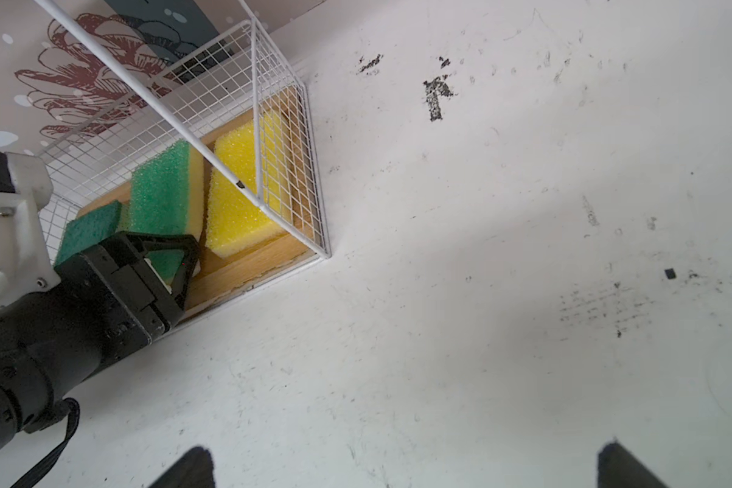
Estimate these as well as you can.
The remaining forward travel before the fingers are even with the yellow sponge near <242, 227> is 0.226 metres.
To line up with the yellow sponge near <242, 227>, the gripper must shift left.
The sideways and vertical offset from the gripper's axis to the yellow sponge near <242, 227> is 0.123 metres left and 0.054 metres down.
